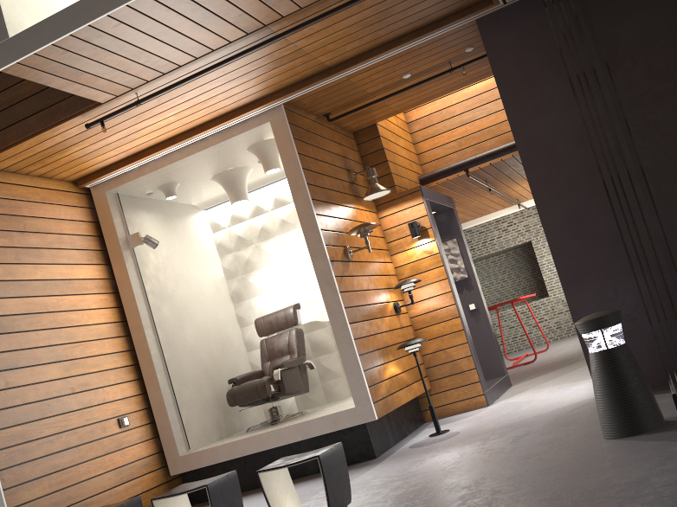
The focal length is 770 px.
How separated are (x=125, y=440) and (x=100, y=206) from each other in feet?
6.93

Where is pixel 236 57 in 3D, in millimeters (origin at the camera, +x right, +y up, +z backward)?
(-674, 1303, -5220)

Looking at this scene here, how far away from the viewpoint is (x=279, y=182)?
27.1 feet

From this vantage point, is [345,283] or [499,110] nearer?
[345,283]

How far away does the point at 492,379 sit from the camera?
28.5ft

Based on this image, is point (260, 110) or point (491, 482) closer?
point (491, 482)

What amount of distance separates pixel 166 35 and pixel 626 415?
351cm

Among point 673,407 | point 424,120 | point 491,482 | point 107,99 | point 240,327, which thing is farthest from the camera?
point 424,120

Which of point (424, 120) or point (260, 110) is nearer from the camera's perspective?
point (260, 110)

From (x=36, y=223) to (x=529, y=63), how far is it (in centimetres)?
411

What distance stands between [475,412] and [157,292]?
324 centimetres

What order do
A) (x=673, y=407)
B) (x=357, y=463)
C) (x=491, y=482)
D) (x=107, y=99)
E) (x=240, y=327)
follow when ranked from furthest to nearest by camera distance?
(x=240, y=327)
(x=357, y=463)
(x=107, y=99)
(x=673, y=407)
(x=491, y=482)

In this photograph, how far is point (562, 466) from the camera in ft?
12.7

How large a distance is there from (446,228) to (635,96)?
3.64 m

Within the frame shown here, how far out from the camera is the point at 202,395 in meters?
7.32

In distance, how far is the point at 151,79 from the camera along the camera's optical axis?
5.35 m

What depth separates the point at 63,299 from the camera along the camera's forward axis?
6.35 m

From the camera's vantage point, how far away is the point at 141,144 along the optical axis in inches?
257

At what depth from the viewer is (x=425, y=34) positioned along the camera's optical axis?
19.0 ft

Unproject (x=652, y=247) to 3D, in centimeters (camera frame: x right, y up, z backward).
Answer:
(182, 3, -436)

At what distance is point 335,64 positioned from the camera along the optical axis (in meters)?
6.05

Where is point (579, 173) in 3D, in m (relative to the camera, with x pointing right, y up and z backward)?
(1.79, 0.59, -5.65)

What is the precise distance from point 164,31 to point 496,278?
1233 cm
